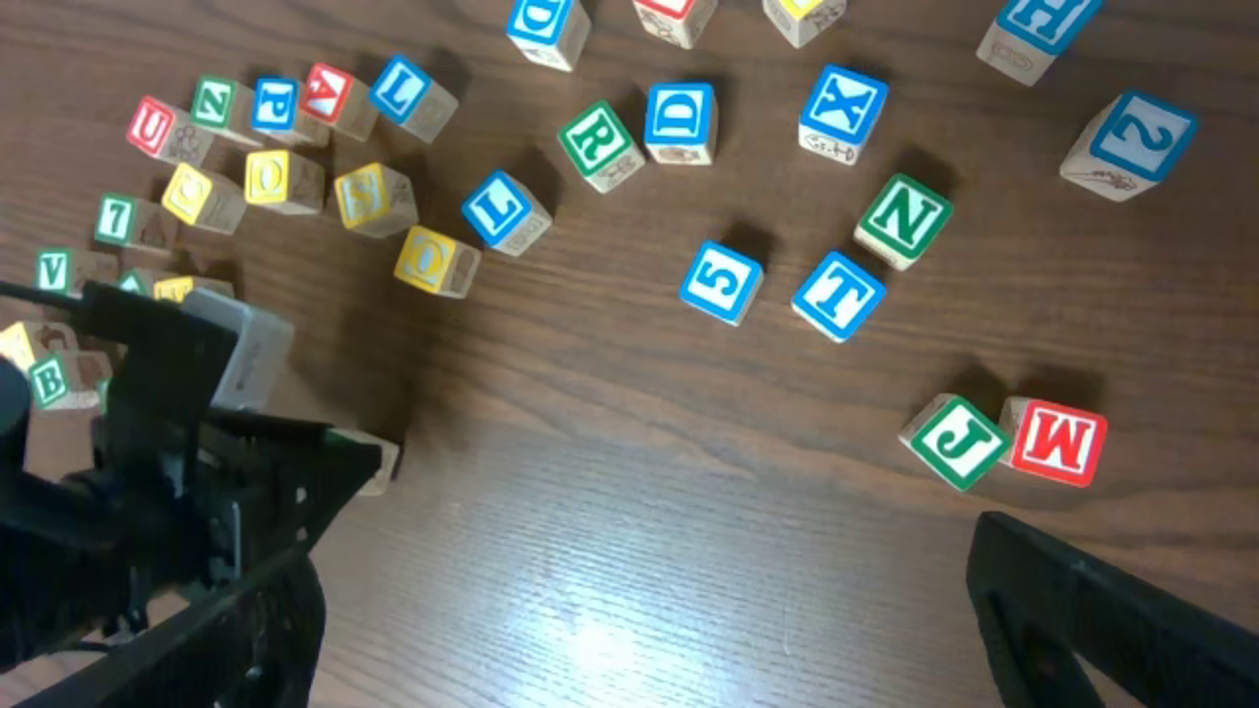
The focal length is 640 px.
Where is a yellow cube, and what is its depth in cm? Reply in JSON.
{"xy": [439, 262], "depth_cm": 33.7}
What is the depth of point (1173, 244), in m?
0.28
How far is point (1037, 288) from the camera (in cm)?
29.0
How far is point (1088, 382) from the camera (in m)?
0.28
